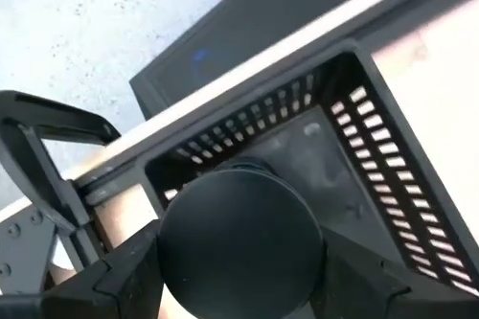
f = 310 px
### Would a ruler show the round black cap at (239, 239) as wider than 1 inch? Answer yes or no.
yes

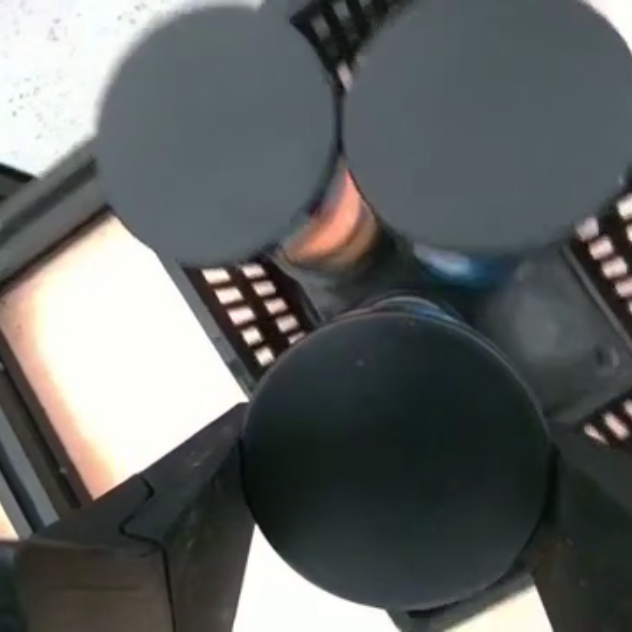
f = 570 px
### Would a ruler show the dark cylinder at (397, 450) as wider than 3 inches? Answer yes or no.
no

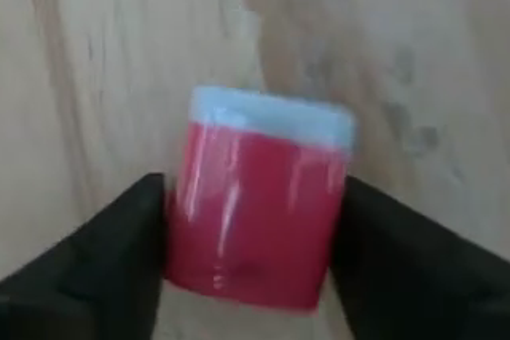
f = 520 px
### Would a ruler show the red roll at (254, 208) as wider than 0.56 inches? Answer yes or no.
yes

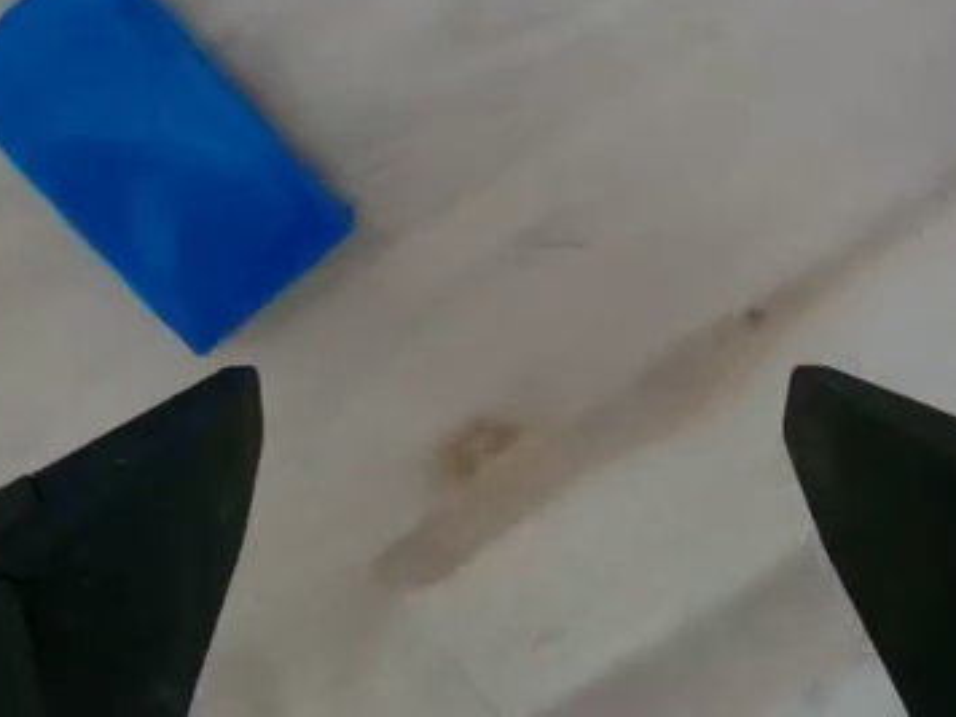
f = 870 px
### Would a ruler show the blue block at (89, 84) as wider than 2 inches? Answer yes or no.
no

